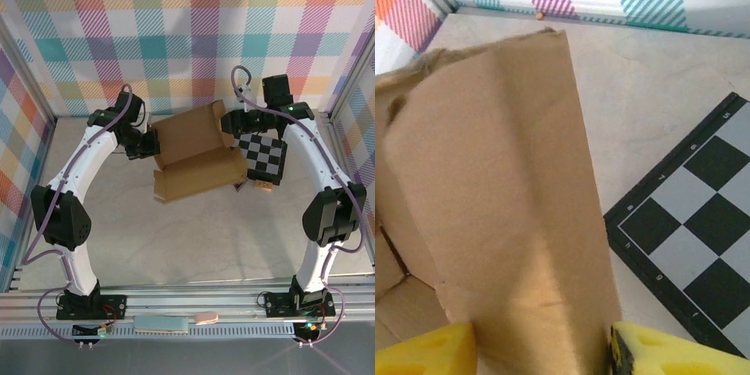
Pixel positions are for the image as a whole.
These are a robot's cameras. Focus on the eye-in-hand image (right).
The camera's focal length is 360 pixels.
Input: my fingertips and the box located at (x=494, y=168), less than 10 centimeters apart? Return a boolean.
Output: True
